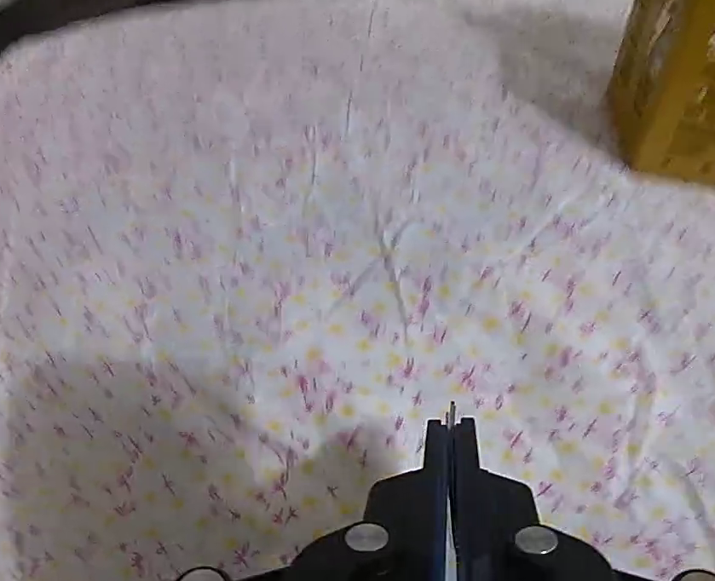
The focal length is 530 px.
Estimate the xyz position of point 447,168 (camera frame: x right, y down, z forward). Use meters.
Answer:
(0.040, -0.056, 0.235)

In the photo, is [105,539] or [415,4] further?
[415,4]

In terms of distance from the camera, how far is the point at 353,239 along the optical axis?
0.703 ft

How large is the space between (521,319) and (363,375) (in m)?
0.06

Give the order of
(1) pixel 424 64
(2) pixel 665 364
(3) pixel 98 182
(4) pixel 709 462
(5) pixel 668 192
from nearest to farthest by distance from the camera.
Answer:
1. (4) pixel 709 462
2. (2) pixel 665 364
3. (5) pixel 668 192
4. (3) pixel 98 182
5. (1) pixel 424 64

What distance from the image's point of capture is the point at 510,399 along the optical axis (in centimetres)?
17.2

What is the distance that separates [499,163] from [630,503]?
6.31 inches

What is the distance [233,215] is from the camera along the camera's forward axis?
0.23 meters

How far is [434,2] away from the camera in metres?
0.34

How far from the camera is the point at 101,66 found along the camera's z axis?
1.048 ft

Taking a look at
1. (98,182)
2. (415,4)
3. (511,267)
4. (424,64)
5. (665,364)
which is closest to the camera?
(665,364)

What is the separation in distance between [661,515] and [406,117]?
0.21 meters

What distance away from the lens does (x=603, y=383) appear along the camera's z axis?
17.2cm

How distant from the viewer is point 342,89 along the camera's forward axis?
274 millimetres

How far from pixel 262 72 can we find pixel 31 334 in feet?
0.63

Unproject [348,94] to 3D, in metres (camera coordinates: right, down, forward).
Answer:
(-0.007, -0.105, 0.271)

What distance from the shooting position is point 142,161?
0.25 m

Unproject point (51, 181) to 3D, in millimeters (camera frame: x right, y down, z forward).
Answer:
(-171, -59, 251)

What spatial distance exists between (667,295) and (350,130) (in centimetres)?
16.6

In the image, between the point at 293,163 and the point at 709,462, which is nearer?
the point at 709,462

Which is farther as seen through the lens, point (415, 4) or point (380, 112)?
point (415, 4)

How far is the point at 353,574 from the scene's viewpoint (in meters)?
0.07

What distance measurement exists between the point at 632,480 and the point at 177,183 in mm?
231
